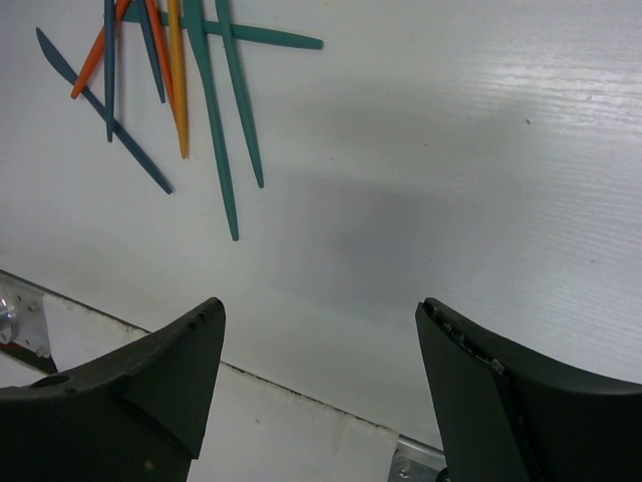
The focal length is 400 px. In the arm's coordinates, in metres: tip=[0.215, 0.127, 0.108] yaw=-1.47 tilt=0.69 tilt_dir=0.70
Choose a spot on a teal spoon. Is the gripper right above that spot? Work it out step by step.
Teal spoon: pixel (199, 50)
Going straight down, the gripper lands at: (400, 230)
Gap right in the picture ~ -0.145 m
Gap up in the picture ~ 0.116 m
Picture right, in the arm's axes = (cos(yaw), sin(yaw)) = (cos(-1.47), sin(-1.47)) = (0.101, -0.995)
Picture up, in the arm's axes = (-sin(yaw), cos(yaw)) = (0.995, 0.101)
Move = gap right * picture right + gap up * picture up = -0.145 * (0.101, -0.995) + 0.116 * (0.995, 0.101) = (0.101, 0.156) m
New position = tip + move = (0.215, 0.127) + (0.101, 0.156) = (0.316, 0.283) m
Distance to move = sqrt(0.101**2 + 0.156**2) = 0.186 m
Lined up (within 0.02 m)? 0.186 >= 0.02, so no
